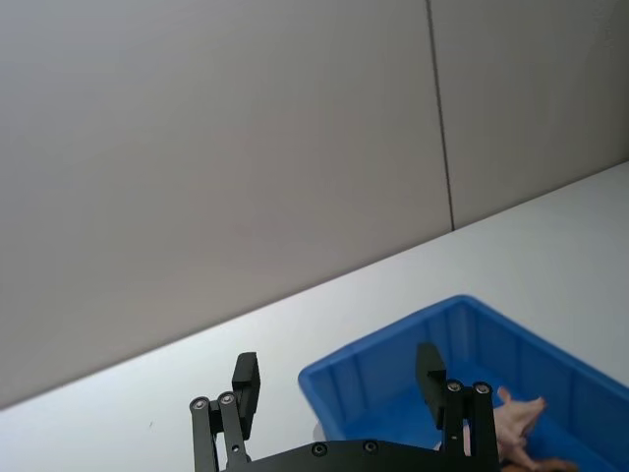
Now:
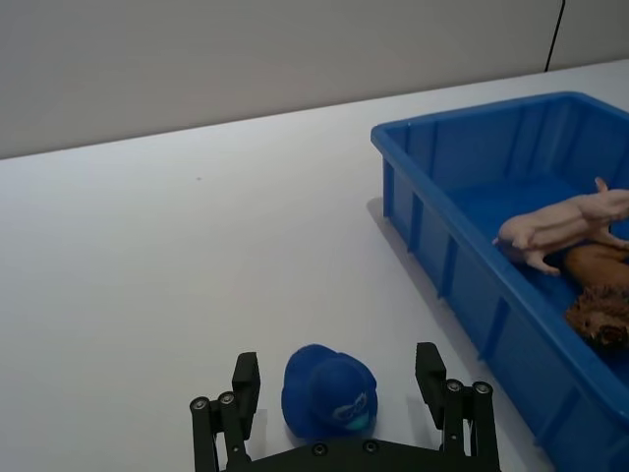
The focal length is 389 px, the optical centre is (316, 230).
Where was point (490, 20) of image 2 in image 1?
[395, 203]
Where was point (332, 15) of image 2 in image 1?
[259, 231]
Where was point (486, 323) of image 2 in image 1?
out of view
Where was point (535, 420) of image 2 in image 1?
out of view
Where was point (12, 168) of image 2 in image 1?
out of view
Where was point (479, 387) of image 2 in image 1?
on the gripper
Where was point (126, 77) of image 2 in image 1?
[76, 325]
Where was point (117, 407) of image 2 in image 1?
out of view
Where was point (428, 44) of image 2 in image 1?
[347, 233]
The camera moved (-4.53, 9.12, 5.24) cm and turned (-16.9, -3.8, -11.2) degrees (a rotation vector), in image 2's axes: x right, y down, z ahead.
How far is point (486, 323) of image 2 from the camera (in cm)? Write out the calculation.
In image 1: out of view, so can't triangulate
Depth: about 19.0 cm
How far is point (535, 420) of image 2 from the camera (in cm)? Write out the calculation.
In image 1: out of view, so can't triangulate
Depth: about 17.1 cm
